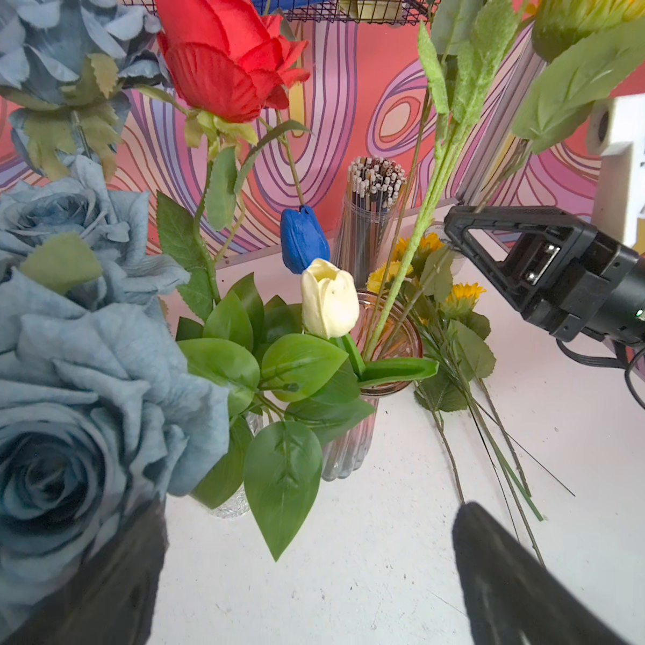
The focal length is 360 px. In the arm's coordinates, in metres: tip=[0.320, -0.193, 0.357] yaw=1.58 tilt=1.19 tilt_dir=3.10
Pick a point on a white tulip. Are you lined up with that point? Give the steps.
White tulip: at (328, 285)
Spot straight below the gripper: (260, 616)
Error right in the image ≈ 0.015 m
Error up in the image ≈ 0.111 m
Image right, in the arm's axes = (cos(yaw), sin(yaw)) = (cos(1.58), sin(1.58)) = (-0.009, 1.000)
Image up, in the arm's axes = (-sin(yaw), cos(yaw)) = (-1.000, -0.009)
Move = error right × image right + error up × image up = 0.015 × (-0.009, 1.000) + 0.111 × (-1.000, -0.009) = (-0.111, 0.014) m
Goal = tip + move = (0.320, -0.193) + (-0.111, 0.014) = (0.209, -0.179) m
Distance to move = √((-0.111)² + 0.014²) = 0.112 m
Lined up (within 0.02 m)? 0.112 ≥ 0.02, so no
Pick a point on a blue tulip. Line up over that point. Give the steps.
Blue tulip: at (303, 240)
Spot straight below the gripper: (260, 616)
Error right in the image ≈ 0.003 m
Error up in the image ≈ 0.165 m
Image right, in the arm's axes = (cos(yaw), sin(yaw)) = (cos(1.58), sin(1.58)) = (-0.009, 1.000)
Image up, in the arm's axes = (-sin(yaw), cos(yaw)) = (-1.000, -0.009)
Move = error right × image right + error up × image up = 0.003 × (-0.009, 1.000) + 0.165 × (-1.000, -0.009) = (-0.165, 0.002) m
Goal = tip + move = (0.320, -0.193) + (-0.165, 0.002) = (0.155, -0.191) m
Distance to move = √((-0.165)² + 0.002²) = 0.165 m
Lined up before moving (within 0.02 m)? 0.165 ≥ 0.02, so no
